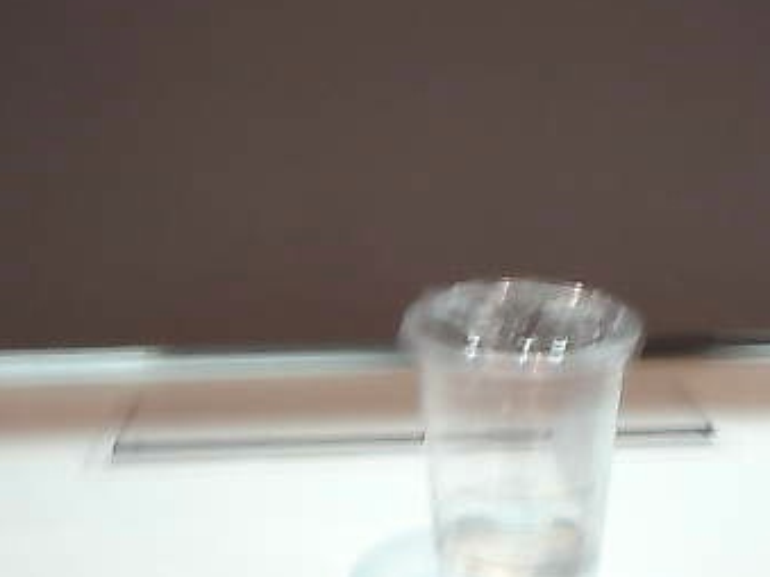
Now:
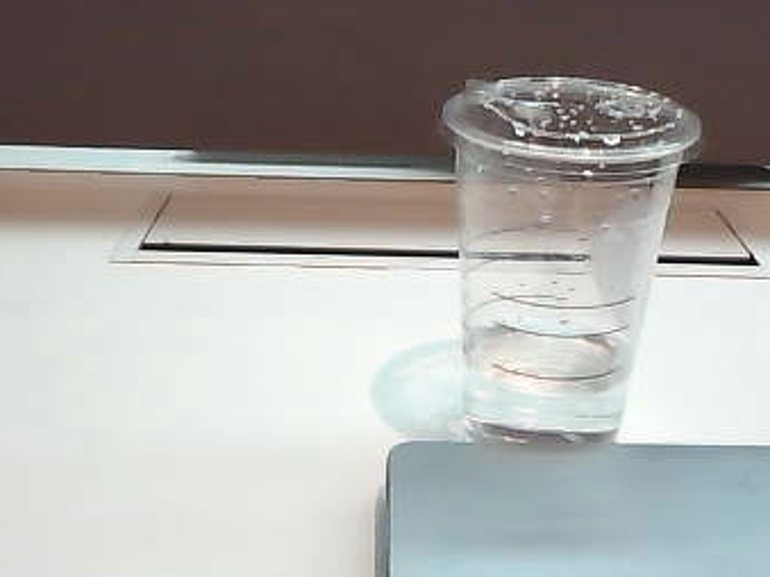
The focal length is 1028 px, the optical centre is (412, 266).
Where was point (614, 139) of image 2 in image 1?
[562, 342]
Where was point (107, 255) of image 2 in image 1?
[81, 460]
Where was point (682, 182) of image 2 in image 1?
[637, 363]
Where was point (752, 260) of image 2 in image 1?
[711, 430]
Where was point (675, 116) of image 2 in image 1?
[618, 316]
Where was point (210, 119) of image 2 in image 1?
[178, 318]
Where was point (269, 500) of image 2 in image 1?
out of view
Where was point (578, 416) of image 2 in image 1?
out of view
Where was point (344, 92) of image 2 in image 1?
[308, 285]
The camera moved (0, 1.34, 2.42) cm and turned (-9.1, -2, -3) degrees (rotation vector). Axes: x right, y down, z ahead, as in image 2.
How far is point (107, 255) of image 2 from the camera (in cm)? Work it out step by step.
Same point in image 1: (81, 460)
Lens distortion: small
Corrected for the turn = (81, 460) rotated by (9.1, 2, 3) degrees = (120, 277)
Shift in y = 277 - 255 = 22 px
Pixels from centre = 277 - 266 = 11 px
Depth = (focal length × move down - pixels from centre × move ahead) / shift = (1028 × 1.34 - 11 × 2.42) / 22 = (1377.52 - 26.62) / 22 = 1350.9 / 22 = 61.4 cm
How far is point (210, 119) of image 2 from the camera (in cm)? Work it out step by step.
Same point in image 1: (178, 318)
Lens distortion: small
Corrected for the turn = (178, 318) rotated by (9.1, 2, 3) degrees = (216, 143)
Shift in y = 143 - 119 = 24 px
Pixels from centre = 143 - 266 = -123 px
Depth = (focal length × move down - pixels from centre × move ahead) / shift = (1028 × 1.34 - (-123) × 2.42) / 24 = (1377.52 - (-297.66)) / 24 = 1675.18 / 24 = 69.8 cm
